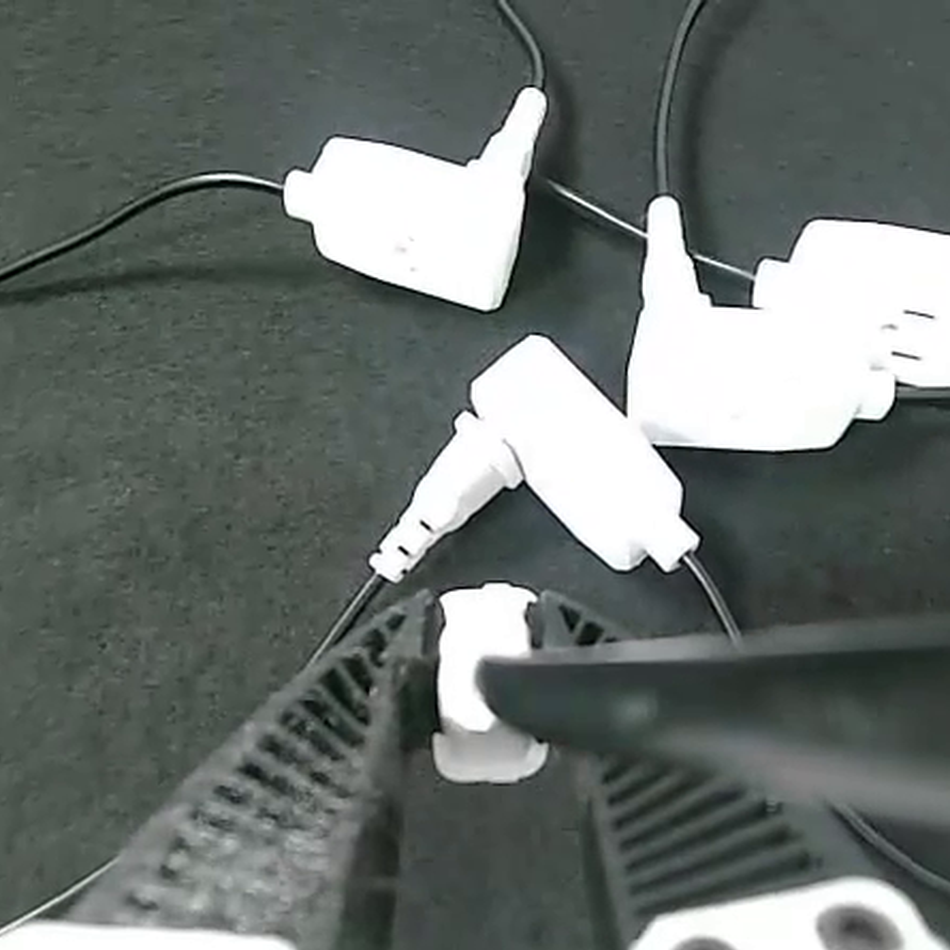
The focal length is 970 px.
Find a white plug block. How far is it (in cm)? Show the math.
Location: (421, 223)
Edges: (315, 160), (523, 202)
Apparent size = √((523 − 315)² + (202 − 160)²) = 212 px
Physical size ≈ 5.0 cm
Distance from the camera = focal length × physical size ÷ apparent size = 970 × 5.0 ÷ 212 = 22.9 cm
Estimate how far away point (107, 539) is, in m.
0.23
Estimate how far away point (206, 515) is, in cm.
22.9
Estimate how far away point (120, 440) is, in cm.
24.0
